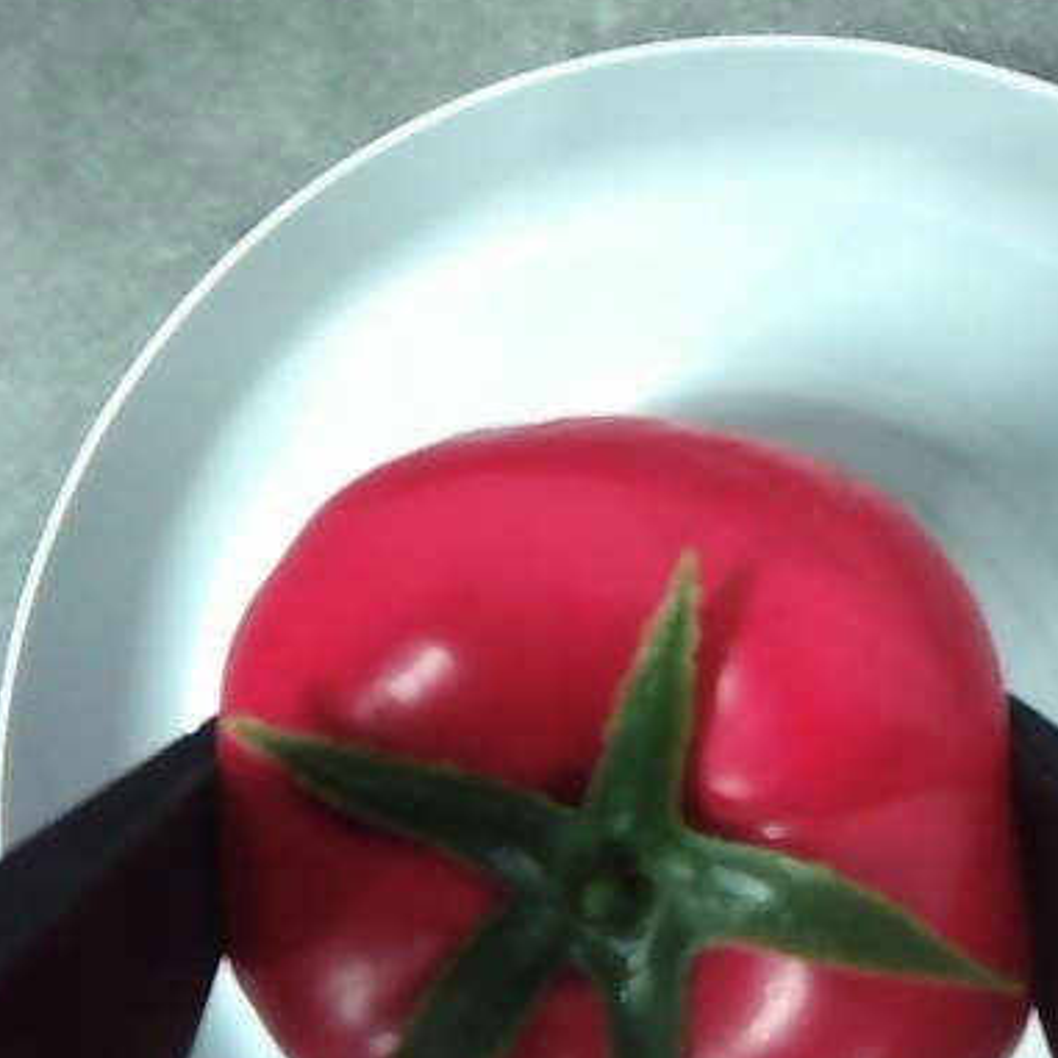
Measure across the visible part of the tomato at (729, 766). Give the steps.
Real size ≈ 6.5 cm
Endpoints: (223, 766), (1006, 766)
Size in the image = 1006 - 223 = 783 px
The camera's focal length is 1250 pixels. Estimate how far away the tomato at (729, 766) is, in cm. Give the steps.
Distance from the camera = focal length · real size / size in the image = 1250 · 6.5 / 783 = 10.4 cm
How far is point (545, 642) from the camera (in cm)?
9.8
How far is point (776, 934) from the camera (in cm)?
9.0
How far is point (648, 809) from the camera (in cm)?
9.2
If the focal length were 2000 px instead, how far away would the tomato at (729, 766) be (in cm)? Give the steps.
Distance from the camera = focal length · real size / size in the image = 2000 · 6.5 / 783 = 16.6 cm
